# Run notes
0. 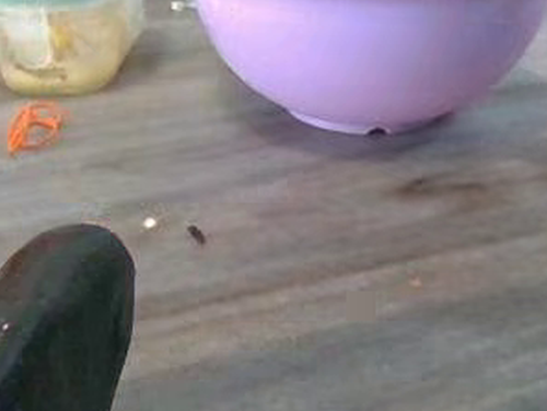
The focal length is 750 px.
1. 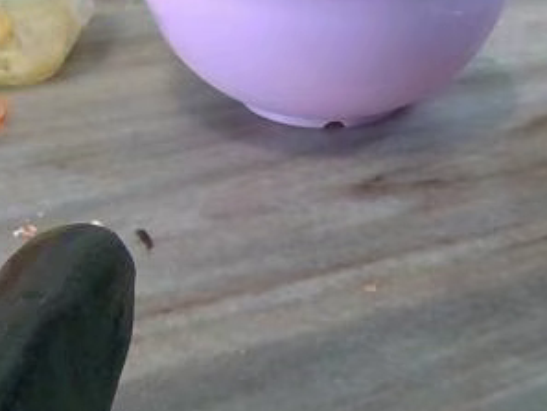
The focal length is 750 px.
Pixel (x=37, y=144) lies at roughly 0.268 m from the camera.
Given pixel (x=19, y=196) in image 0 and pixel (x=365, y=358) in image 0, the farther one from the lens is pixel (x=19, y=196) in image 0.
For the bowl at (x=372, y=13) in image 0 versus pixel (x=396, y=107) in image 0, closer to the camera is the bowl at (x=372, y=13) in image 0.
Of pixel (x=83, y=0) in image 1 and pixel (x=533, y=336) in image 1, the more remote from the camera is pixel (x=83, y=0) in image 1.
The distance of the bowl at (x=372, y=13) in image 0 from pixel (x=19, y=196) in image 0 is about 0.128 m.
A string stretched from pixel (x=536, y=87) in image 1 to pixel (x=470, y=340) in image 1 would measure 0.161 m.
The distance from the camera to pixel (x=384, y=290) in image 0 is 0.198 m.
